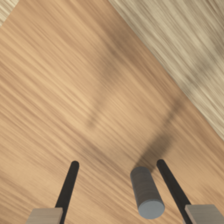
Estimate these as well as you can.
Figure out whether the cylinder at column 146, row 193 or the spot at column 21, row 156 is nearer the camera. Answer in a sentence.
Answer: In this photo, of the spot at column 21, row 156 and the cylinder at column 146, row 193, the one closer to the camera is the cylinder at column 146, row 193.
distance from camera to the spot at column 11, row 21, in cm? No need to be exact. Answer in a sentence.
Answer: The spot at column 11, row 21 sits 12 cm from the camera.
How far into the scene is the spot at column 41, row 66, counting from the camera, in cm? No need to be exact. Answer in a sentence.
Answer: The range from the camera to the spot at column 41, row 66 is 14 cm.
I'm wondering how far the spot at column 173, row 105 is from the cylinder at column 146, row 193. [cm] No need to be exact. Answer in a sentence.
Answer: Going straight from the cylinder at column 146, row 193 to the spot at column 173, row 105 covers 10 cm.
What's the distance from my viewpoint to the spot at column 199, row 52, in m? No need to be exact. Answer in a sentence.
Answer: The depth of the spot at column 199, row 52 is 0.14 m.
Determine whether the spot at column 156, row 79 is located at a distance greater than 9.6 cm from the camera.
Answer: yes
